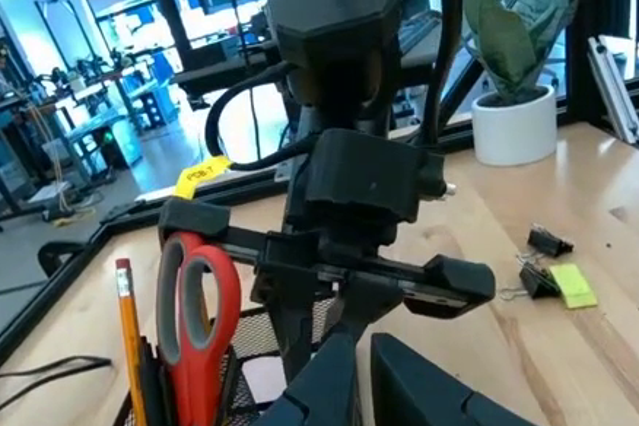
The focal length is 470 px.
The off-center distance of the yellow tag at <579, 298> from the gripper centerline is 184 millimetres to the right.
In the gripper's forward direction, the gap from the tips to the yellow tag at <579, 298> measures 219 millimetres.
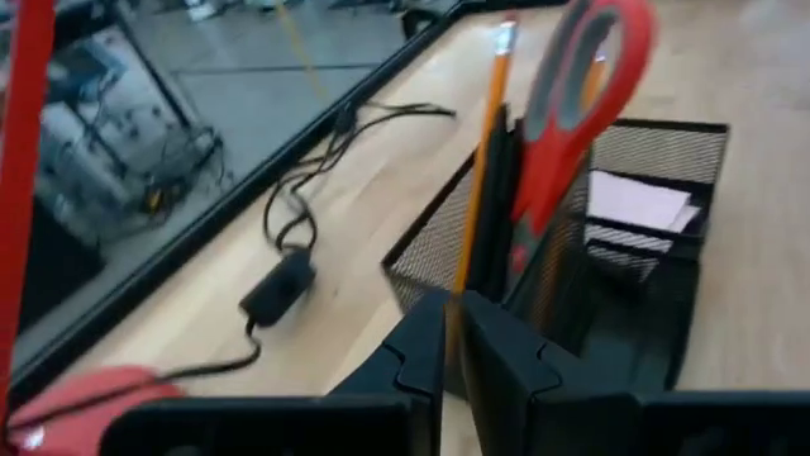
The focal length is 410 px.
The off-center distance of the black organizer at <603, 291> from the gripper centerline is 103 millimetres to the right.
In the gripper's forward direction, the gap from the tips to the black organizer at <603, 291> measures 116 millimetres.
